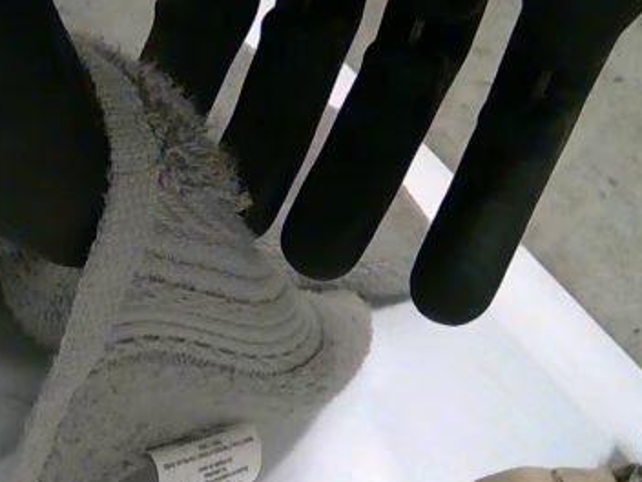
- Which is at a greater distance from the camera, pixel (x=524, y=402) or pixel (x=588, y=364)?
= pixel (x=588, y=364)
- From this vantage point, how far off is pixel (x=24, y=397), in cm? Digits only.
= 20.7
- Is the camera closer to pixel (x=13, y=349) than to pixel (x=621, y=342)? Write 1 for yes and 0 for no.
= 1
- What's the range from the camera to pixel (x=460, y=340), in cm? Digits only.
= 42.3
